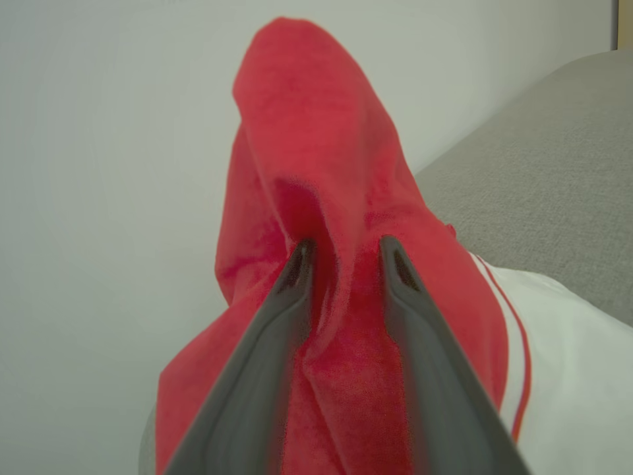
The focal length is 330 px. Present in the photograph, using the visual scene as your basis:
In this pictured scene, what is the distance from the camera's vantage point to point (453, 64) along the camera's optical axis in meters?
0.470

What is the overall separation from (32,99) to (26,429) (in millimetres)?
298

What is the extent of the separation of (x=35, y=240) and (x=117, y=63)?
0.162m

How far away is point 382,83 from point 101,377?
1.510 ft

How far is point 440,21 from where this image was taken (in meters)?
0.436

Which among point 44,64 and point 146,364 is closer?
point 44,64

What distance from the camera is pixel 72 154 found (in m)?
0.275

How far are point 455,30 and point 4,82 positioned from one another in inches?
20.44

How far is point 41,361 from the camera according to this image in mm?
293

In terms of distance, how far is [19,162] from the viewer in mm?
258

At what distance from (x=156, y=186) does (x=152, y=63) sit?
4.23 inches

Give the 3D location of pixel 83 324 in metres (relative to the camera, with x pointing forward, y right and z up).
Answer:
(0.304, -0.214, -0.080)

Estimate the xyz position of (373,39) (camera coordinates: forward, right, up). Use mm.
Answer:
(388, 69, 240)

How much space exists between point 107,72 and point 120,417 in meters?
0.350

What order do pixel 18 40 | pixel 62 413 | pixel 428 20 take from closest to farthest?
pixel 18 40 < pixel 62 413 < pixel 428 20

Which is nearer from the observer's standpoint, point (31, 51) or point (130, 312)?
point (31, 51)

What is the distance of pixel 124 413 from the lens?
36.4cm

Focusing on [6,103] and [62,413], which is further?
[62,413]

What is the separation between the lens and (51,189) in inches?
10.70

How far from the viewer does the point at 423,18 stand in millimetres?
422

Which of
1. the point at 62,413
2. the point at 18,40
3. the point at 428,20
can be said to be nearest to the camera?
the point at 18,40

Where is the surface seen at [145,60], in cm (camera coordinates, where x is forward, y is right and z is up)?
(28.0, -14.6, 15.2)

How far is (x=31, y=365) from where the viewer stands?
288 millimetres
